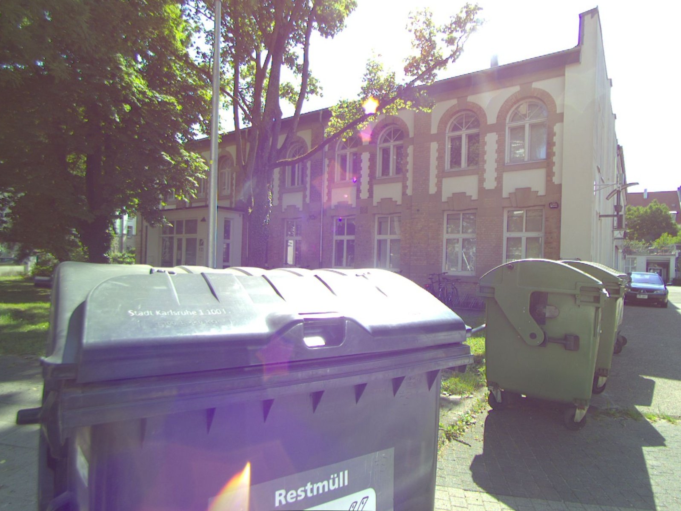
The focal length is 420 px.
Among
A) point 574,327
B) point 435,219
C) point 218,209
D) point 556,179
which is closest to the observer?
point 574,327

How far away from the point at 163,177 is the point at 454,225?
419 inches

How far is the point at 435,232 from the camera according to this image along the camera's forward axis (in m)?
15.5

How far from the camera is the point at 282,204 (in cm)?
1992

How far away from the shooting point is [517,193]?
13.9m

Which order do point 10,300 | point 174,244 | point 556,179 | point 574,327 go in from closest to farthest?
point 574,327
point 10,300
point 556,179
point 174,244

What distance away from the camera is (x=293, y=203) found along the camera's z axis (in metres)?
19.4

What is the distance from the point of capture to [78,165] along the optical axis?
64.4 ft

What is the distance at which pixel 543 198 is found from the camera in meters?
13.6

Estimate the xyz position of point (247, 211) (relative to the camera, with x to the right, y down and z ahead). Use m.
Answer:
(-2.93, -1.35, 13.13)

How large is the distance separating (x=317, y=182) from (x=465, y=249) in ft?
23.0

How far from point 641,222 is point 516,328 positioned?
96.5 meters

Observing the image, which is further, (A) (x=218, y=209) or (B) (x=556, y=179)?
(A) (x=218, y=209)

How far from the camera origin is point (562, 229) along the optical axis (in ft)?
43.2

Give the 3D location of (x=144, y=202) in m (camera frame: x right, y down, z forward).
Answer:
(-6.53, -1.71, 13.75)

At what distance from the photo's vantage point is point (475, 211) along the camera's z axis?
580 inches

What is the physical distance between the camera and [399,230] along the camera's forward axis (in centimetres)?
1636

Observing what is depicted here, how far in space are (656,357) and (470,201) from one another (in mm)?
8831

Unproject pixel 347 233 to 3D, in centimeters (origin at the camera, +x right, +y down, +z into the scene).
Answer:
(27, -91, 1802)

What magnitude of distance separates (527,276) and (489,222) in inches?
442

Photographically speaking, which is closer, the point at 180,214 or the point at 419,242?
the point at 419,242

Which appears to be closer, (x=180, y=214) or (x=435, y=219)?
(x=435, y=219)

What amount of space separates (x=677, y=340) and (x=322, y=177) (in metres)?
13.5
